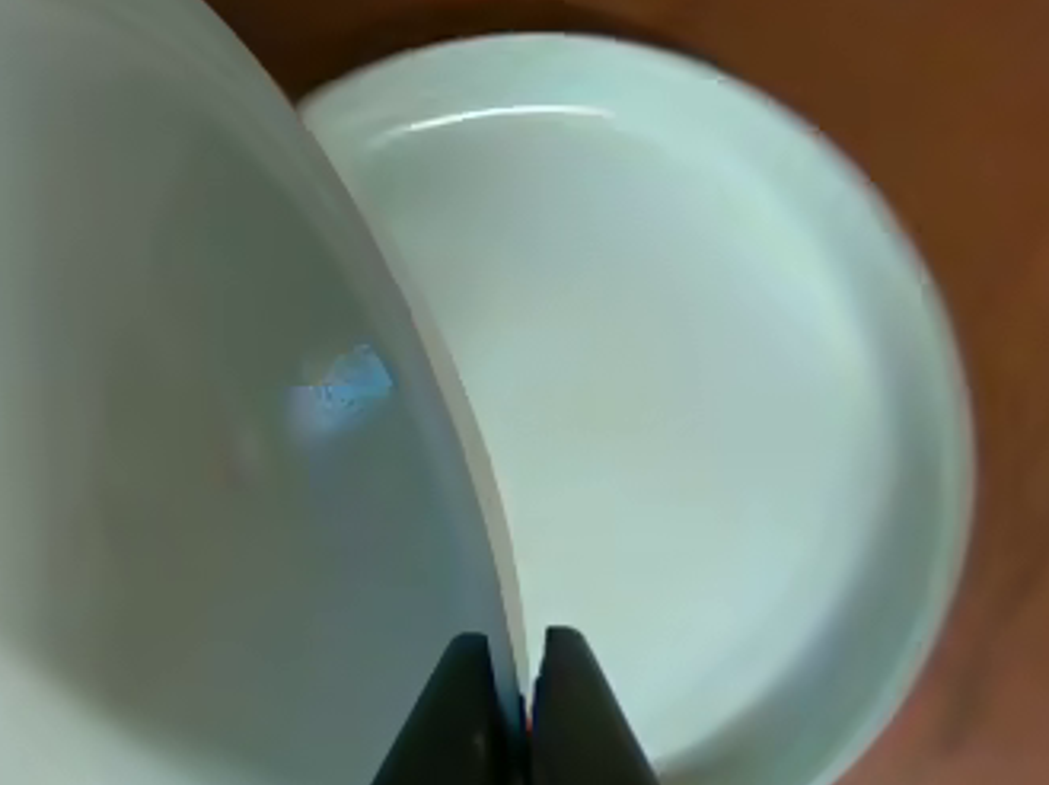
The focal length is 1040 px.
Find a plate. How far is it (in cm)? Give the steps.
Position in the image: (652, 253)
Opposite edges: (548, 36), (856, 754)
Apparent size = sqrt((856 - 548)^2 + (754 - 36)^2) = 781 px
True size: about 17.3 cm
Depth = focal length * true size / apparent size = 1040 * 17.3 / 781 = 23.0 cm
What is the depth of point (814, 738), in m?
0.23
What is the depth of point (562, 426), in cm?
24.8
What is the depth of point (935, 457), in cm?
24.2
